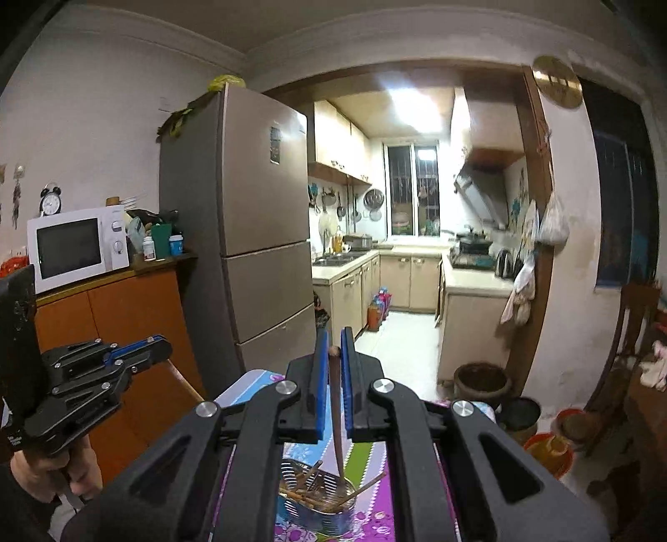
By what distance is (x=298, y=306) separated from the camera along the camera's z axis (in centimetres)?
129.1

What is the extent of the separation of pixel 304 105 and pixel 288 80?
0.45m

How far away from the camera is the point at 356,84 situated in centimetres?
126.3

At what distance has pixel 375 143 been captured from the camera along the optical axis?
3.23m

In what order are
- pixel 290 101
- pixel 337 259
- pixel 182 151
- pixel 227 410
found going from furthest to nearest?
pixel 337 259 → pixel 290 101 → pixel 182 151 → pixel 227 410

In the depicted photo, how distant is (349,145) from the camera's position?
247.7 centimetres

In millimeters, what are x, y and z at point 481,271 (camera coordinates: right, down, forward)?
(1180, -33, 1824)

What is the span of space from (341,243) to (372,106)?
1.63m

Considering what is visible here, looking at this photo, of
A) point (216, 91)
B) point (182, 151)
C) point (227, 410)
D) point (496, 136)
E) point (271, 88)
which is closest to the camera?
point (227, 410)

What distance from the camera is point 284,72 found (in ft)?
4.22

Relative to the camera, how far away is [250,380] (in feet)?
2.47

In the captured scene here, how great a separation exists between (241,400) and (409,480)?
0.75 metres

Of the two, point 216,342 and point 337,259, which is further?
point 337,259

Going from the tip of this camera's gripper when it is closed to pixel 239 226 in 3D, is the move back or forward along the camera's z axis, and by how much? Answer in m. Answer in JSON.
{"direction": "forward", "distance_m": 0.776}

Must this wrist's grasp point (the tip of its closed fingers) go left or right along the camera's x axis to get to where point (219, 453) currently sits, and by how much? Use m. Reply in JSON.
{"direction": "left", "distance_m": 0.036}

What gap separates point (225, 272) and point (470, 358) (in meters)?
1.60

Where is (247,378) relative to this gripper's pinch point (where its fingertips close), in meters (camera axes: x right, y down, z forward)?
(-0.290, 0.302, 0.634)

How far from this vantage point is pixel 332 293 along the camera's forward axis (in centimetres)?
185.5

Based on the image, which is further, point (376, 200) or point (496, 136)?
point (376, 200)

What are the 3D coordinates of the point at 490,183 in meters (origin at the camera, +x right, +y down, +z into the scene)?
(1.289, -0.762, 1.737)

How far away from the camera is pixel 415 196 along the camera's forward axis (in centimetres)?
331.4

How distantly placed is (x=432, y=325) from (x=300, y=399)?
9.732ft

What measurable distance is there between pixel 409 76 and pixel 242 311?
60.35 inches

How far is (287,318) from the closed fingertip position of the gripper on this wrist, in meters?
1.12

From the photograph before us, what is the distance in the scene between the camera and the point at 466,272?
1816mm

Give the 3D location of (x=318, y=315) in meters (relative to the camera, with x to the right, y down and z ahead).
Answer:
(-0.119, 0.293, 1.878)
